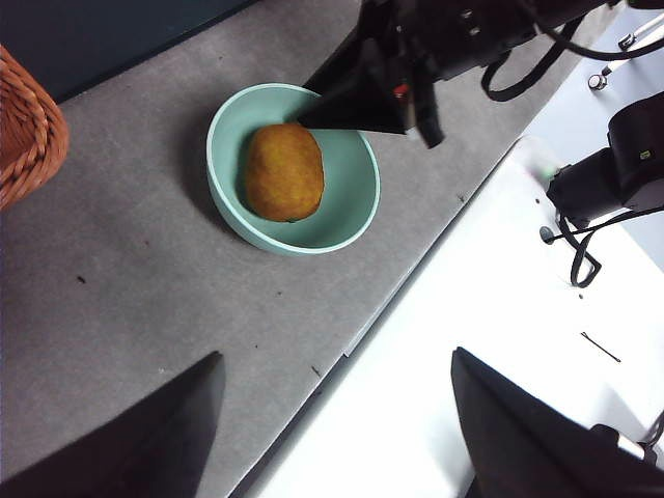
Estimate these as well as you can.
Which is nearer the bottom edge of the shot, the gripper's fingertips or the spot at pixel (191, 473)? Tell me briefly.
The spot at pixel (191, 473) is nearer the bottom of the shot than the gripper's fingertips.

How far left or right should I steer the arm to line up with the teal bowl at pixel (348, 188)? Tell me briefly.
Something like 5 mm right.

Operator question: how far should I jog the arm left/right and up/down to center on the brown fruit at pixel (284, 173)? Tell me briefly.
37 mm left and 10 mm up should do it.

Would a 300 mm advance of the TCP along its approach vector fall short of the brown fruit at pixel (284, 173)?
no

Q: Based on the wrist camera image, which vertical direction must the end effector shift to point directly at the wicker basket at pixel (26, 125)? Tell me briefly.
Up, as the camera sees it.

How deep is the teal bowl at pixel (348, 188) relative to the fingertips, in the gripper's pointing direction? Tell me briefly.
Looks like 240 mm.

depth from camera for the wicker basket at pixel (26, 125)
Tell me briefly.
About 237 mm from the camera.

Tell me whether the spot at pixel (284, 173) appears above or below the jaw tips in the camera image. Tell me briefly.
The spot at pixel (284, 173) appears above the jaw tips in the camera image.

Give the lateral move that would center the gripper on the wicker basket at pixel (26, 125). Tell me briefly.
Approximately 158 mm left.

